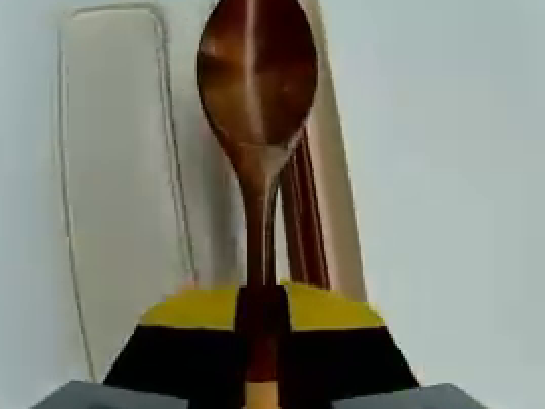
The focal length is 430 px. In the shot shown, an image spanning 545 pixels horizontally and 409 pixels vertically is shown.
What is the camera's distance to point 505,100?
233mm

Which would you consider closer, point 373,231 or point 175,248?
point 175,248

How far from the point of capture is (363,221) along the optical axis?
7.89 inches

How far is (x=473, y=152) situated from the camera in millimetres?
221

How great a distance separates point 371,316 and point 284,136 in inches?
2.51

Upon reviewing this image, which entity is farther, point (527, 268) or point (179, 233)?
point (527, 268)

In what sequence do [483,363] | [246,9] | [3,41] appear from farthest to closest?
[483,363], [3,41], [246,9]

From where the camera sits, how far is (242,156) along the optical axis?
13.2cm

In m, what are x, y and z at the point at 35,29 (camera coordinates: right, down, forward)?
(-0.116, -0.079, 0.172)

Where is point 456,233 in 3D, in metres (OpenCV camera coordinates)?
(0.096, 0.019, 0.212)

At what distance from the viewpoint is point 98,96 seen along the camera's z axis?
0.177 m

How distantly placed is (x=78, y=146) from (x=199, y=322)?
0.117m

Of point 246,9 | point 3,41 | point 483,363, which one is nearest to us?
point 246,9

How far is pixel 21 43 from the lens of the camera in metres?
0.170

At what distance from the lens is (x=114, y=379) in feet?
0.240

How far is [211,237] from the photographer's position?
0.183 meters

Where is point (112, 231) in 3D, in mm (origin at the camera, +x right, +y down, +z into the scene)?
(-67, 14, 173)

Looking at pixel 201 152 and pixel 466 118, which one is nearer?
pixel 201 152

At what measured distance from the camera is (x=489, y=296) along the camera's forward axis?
213 mm

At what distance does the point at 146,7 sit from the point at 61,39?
45 millimetres

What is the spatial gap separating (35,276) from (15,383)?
0.053 meters

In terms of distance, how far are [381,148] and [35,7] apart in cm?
18.9

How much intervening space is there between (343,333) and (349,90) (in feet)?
0.479
